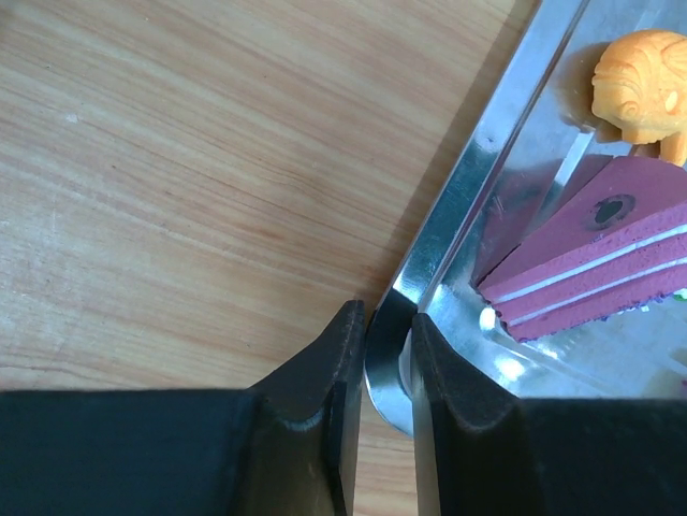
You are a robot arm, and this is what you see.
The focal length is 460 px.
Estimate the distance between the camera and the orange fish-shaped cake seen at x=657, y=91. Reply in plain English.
From where the picture was taken, the orange fish-shaped cake seen at x=657, y=91 is about 5.3 in away.
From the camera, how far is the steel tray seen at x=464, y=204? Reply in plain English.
The camera sees the steel tray seen at x=464, y=204 at a depth of 5.7 in.
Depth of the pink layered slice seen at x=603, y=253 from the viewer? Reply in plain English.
The depth of the pink layered slice seen at x=603, y=253 is 5.0 in.
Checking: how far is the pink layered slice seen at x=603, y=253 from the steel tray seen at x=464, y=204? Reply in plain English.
The distance separating the pink layered slice seen at x=603, y=253 and the steel tray seen at x=464, y=204 is roughly 1.7 in.
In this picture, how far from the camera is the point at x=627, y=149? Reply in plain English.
The point at x=627, y=149 sits 6.2 in from the camera.
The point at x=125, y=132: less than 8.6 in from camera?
Yep.
